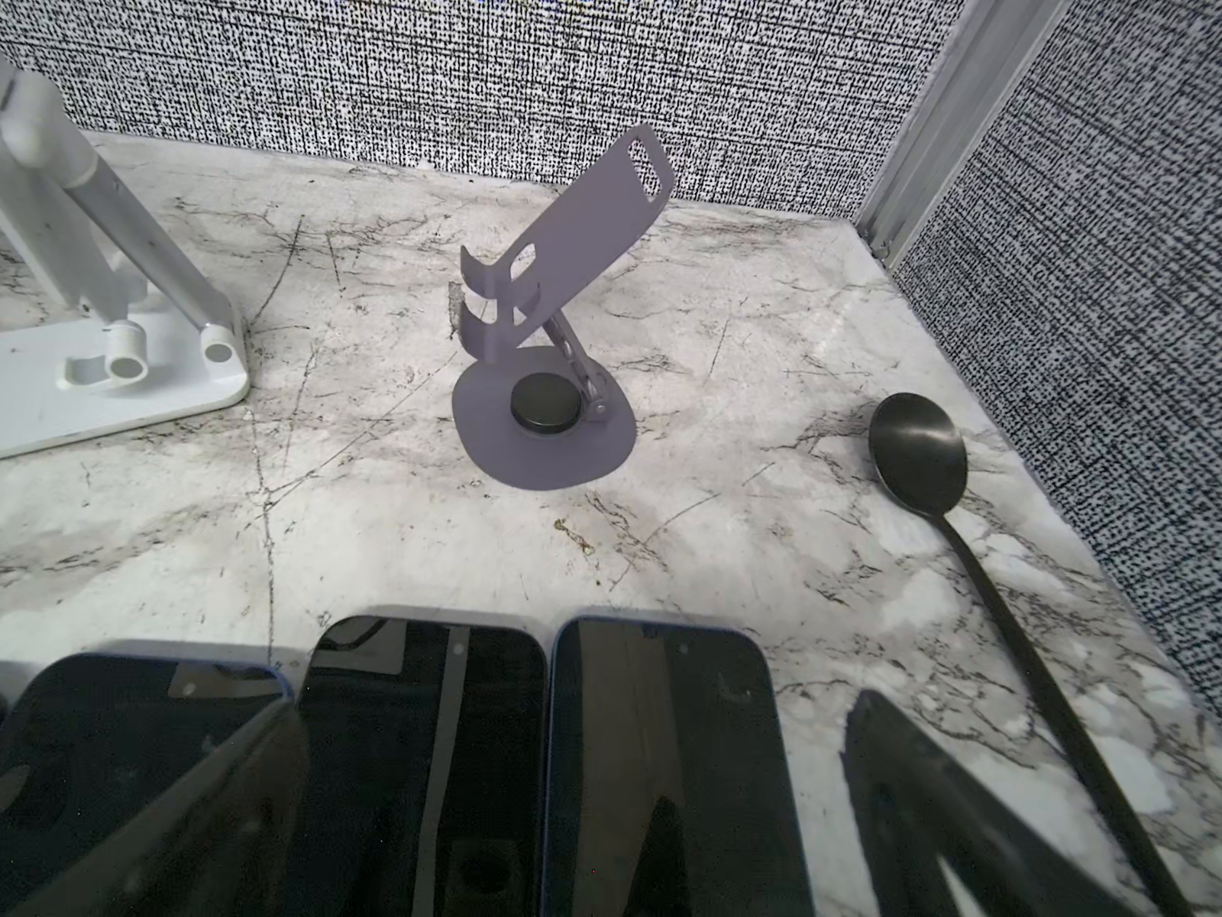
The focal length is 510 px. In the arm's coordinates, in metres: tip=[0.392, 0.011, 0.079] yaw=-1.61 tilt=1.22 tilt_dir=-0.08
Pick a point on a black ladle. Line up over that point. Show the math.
Black ladle: pixel (917, 450)
Where the gripper would land: (526, 799)
Gap right in the image ≈ 0.172 m
Gap up in the image ≈ 0.125 m
Image right, in the arm's axes = (cos(yaw), sin(yaw)) = (cos(-1.61), sin(-1.61)) = (-0.039, -0.999)
Image up, in the arm's axes = (-sin(yaw), cos(yaw)) = (0.999, -0.039)
Move = gap right * image right + gap up * image up = 0.172 * (-0.039, -0.999) + 0.125 * (0.999, -0.039) = (0.118, -0.177) m
New position = tip + move = (0.392, 0.011) + (0.118, -0.177) = (0.510, -0.166) m
Distance to move = sqrt(0.118^2 + (-0.177)^2) = 0.213 m
Lined up already (within 0.02 m)? 0.213 >= 0.02, so no
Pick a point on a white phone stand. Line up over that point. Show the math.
White phone stand: pixel (41, 387)
Where the gripper would land: (526, 799)
Gap right in the image ≈ -0.197 m
Gap up in the image ≈ 0.127 m
Image right, in the arm's axes = (cos(yaw), sin(yaw)) = (cos(-1.61), sin(-1.61)) = (-0.039, -0.999)
Image up, in the arm's axes = (-sin(yaw), cos(yaw)) = (0.999, -0.039)
Move = gap right * image right + gap up * image up = -0.197 * (-0.039, -0.999) + 0.127 * (0.999, -0.039) = (0.135, 0.192) m
New position = tip + move = (0.392, 0.011) + (0.135, 0.192) = (0.527, 0.203) m
Distance to move = sqrt(0.135^2 + 0.192^2) = 0.235 m
Lined up already (within 0.02 m)? 0.235 >= 0.02, so no
